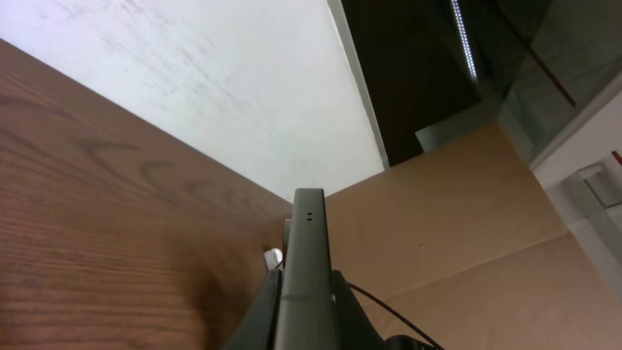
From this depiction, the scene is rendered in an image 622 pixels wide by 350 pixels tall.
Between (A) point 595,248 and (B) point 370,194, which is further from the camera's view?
(A) point 595,248

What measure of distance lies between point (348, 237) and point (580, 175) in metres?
2.694

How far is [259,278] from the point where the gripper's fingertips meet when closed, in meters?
0.630

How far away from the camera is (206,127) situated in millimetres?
610

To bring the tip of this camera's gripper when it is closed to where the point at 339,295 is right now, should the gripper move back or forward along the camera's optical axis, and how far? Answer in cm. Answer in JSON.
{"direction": "back", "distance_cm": 1.9}

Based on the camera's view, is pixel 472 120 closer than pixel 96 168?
No

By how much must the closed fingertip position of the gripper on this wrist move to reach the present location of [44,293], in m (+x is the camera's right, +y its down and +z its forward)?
(-0.247, 0.075, 0.193)

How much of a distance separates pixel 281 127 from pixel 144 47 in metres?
0.321

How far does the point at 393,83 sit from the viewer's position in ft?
3.143

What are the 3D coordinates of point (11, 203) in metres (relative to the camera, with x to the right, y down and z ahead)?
(-0.283, 0.027, 0.293)

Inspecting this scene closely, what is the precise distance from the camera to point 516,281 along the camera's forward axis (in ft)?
2.966

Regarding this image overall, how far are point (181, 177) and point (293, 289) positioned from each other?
55.2cm

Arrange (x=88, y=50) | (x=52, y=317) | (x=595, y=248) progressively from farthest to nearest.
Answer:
1. (x=595, y=248)
2. (x=88, y=50)
3. (x=52, y=317)

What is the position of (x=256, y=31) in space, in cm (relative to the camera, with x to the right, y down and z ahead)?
(-8.3, -20.7, 45.4)

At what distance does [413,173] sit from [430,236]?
0.729 ft

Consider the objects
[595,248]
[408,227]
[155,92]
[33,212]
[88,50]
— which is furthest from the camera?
[595,248]

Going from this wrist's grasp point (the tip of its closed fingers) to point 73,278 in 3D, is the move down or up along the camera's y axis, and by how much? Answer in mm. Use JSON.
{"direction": "down", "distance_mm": 71}

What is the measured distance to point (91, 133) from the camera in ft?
1.369

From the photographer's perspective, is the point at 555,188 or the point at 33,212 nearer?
the point at 33,212

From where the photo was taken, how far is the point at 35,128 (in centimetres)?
34.6

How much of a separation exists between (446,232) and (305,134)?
0.583 m

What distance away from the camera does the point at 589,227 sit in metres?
2.632

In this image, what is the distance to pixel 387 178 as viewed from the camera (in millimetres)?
1131

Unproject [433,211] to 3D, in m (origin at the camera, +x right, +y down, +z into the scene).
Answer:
(0.396, 0.119, 1.036)

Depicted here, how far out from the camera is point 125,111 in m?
0.501

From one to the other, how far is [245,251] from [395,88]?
25.84 inches

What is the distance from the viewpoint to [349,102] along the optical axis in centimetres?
69.2
